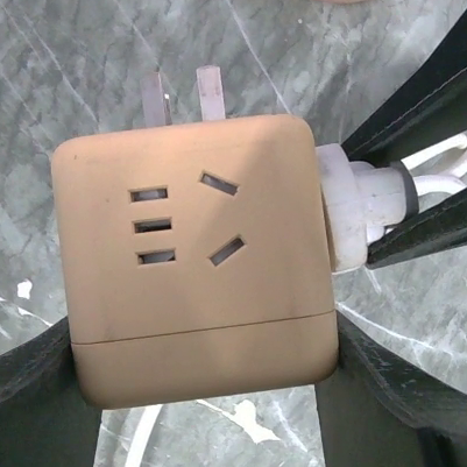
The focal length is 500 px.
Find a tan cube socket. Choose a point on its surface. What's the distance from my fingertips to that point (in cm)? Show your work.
Where the fingertips would meet: at (215, 310), depth ≈ 14.9 cm
Tan cube socket: at (191, 207), depth ≈ 10.2 cm
Ahead = object depth − fingertip depth = 10.2 − 14.9 = -4.7 cm
Right of the fingertips ≈ -0.3 cm
Down from the fingertips ≈ -2.6 cm
Distance = √(ahead² + right² + down²) = √((-4.7)² + (-0.3)² + (-2.6)²) = 5.4 cm
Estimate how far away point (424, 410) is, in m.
0.073
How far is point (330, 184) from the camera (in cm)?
11.4
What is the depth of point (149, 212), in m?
0.102
